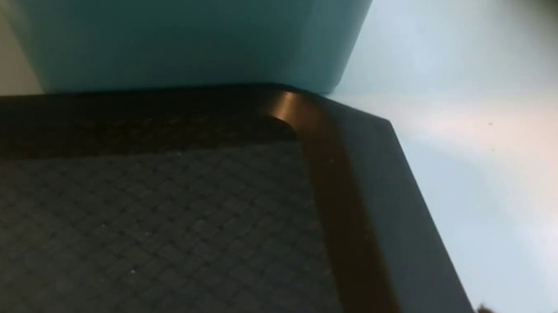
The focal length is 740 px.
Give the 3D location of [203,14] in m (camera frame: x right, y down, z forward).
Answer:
(-0.039, -0.073, 0.381)

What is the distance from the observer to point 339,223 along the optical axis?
0.339 meters

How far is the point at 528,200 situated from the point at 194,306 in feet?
0.578

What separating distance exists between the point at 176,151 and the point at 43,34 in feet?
0.300

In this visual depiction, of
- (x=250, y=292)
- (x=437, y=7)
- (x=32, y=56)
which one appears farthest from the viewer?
(x=437, y=7)

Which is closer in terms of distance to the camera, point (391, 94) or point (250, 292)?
point (250, 292)

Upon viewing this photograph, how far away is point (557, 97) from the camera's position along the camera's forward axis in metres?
0.450

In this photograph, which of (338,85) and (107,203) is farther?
(338,85)

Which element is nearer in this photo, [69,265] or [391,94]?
[69,265]

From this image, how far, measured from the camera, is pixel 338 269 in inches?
12.78

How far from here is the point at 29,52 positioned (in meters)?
0.389

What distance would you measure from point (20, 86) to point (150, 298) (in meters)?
0.193

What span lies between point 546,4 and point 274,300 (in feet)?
1.135

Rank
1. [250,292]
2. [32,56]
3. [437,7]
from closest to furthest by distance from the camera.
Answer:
[250,292] → [32,56] → [437,7]

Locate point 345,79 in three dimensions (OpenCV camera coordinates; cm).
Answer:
(4.1, -4.7, 46.2)

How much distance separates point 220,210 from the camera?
35.7cm

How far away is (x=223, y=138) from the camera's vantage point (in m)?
0.404

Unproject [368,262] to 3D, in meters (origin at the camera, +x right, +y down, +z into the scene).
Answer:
(0.036, 0.043, 0.303)

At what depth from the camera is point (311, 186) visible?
1.227 ft

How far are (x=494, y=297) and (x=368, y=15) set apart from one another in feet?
0.857

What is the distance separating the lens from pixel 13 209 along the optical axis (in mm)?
352

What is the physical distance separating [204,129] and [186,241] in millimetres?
89

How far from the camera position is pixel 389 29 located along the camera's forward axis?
0.515 m
